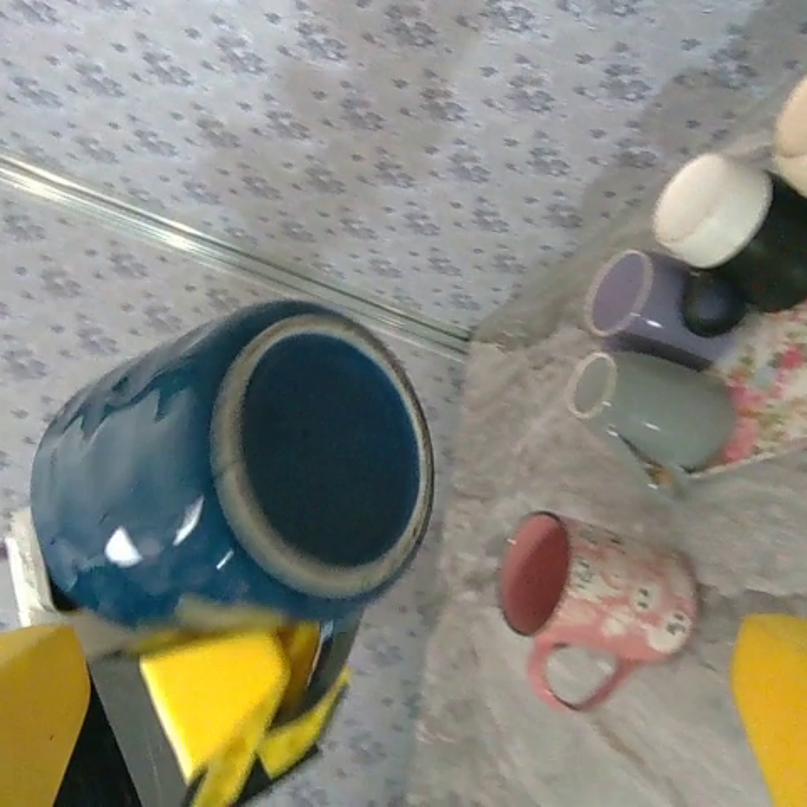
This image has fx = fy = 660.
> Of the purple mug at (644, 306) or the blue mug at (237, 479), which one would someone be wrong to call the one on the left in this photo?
The purple mug.
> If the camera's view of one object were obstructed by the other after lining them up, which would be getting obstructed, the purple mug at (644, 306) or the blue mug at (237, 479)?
The purple mug.
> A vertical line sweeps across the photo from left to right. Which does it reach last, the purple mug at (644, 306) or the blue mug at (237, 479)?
The purple mug.
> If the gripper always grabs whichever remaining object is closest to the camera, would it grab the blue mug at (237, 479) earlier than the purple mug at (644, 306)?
Yes.
